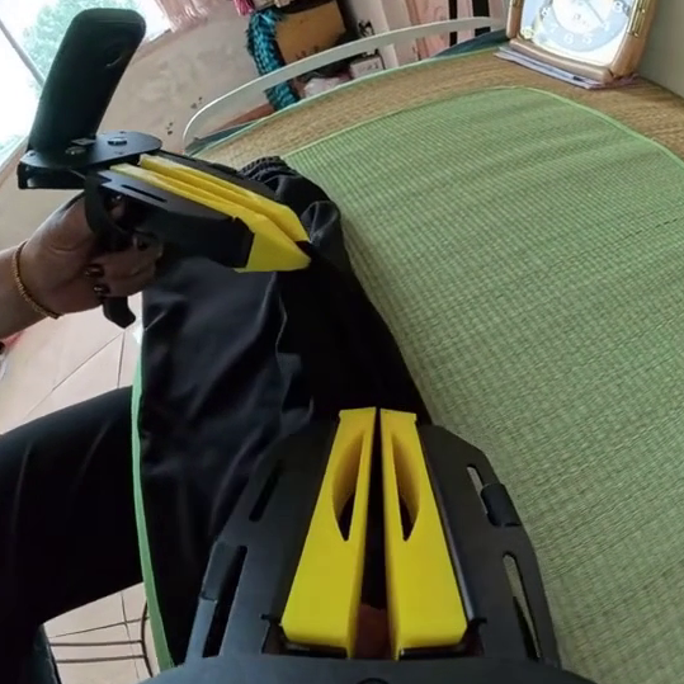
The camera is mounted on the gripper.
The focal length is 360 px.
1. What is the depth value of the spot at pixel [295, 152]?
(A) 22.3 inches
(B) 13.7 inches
A
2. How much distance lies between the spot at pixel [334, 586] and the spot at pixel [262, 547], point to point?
0.7 inches.
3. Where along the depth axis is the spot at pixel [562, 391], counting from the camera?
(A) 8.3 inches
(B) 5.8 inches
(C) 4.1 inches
A
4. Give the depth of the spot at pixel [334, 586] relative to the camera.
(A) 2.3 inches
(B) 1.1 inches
A
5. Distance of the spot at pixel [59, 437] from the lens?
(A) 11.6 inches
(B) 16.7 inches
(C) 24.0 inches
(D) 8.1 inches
A
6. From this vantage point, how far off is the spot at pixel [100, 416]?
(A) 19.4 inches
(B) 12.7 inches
B
